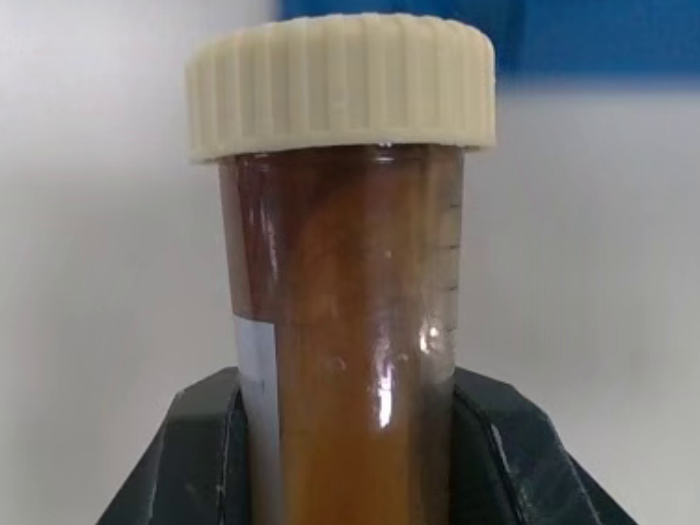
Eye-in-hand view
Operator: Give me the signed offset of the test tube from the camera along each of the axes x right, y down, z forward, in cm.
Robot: (0.6, -1.9, 7.0)
